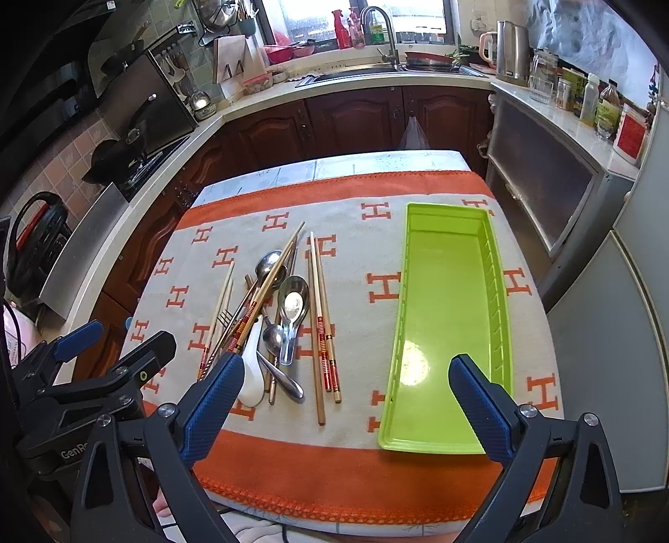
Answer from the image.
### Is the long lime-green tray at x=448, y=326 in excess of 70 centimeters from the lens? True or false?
False.

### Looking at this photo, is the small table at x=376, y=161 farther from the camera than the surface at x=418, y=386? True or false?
True.

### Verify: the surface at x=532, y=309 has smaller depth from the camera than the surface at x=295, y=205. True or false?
True.

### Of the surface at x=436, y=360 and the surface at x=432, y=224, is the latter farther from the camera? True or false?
True.

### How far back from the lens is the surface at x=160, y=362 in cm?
10

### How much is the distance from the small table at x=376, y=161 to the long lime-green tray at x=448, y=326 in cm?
39

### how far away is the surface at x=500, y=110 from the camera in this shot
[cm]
65

